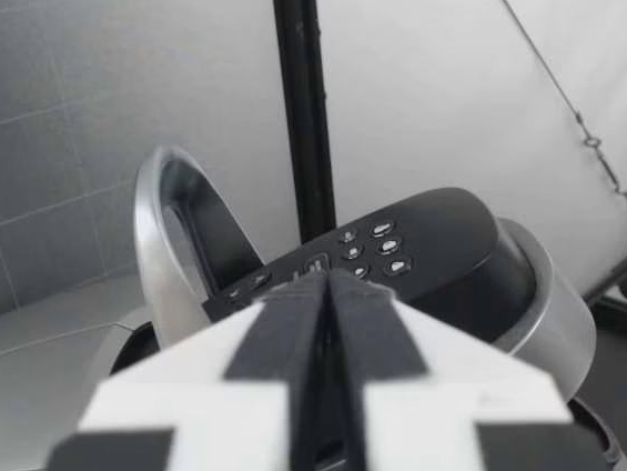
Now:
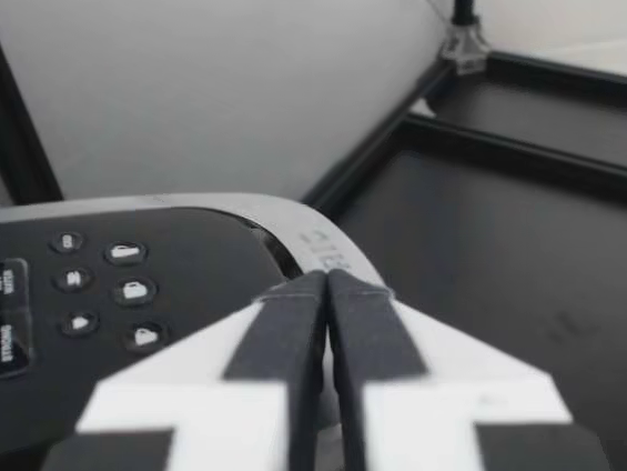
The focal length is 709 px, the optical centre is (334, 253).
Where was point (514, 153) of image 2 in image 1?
out of view
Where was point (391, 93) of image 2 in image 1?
[588, 277]
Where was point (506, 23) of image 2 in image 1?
out of view
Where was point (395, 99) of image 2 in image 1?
[592, 281]
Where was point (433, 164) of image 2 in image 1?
[624, 343]
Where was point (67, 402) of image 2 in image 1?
hidden
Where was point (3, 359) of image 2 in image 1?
hidden
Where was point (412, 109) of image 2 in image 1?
[606, 294]
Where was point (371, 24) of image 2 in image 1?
[578, 217]
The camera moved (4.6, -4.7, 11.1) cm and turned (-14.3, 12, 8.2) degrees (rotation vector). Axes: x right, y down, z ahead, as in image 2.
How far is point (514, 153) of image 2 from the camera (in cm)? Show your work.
Same point in image 1: out of view, so can't triangulate
Depth ≈ 67.2 cm
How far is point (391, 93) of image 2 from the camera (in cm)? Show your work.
Same point in image 1: (588, 277)
Lens distortion: small
Without the rotation = (588, 277) rotated by (14.3, -12, -8.2) degrees = (423, 75)
Shift in x = 423 − 391 = 32 px
Pixels from centre = 423 − 334 = 89 px
Depth = (focal length × move right − pixels from centre × move ahead) ÷ shift = (709 × 4.6 − 89 × 11.1) ÷ 32 = (3261.4 − 987.9) ÷ 32 = 2273.5 ÷ 32 = 71.0 cm
